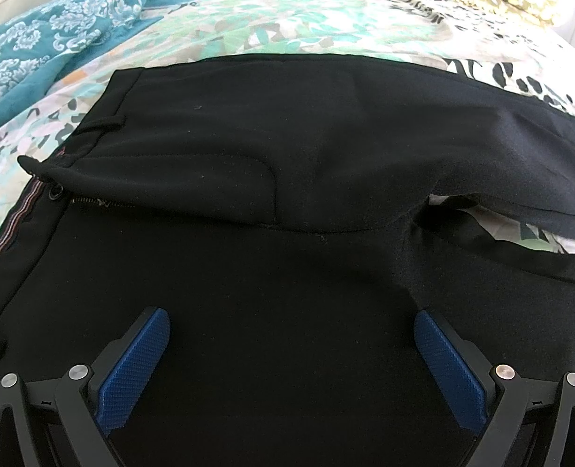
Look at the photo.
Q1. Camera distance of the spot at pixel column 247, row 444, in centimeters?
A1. I'd estimate 7.7 cm.

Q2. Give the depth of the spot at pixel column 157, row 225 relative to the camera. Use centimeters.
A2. About 11.8 cm from the camera.

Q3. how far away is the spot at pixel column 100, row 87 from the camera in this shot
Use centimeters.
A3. 24.0 cm, roughly.

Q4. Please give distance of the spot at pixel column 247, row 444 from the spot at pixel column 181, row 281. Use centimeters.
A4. Just about 6.5 cm.

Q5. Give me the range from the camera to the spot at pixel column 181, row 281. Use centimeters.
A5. I'd estimate 10.4 cm.

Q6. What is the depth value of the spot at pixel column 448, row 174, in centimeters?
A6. That's 10.1 cm.

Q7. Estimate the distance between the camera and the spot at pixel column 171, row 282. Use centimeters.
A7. 10.4 cm.

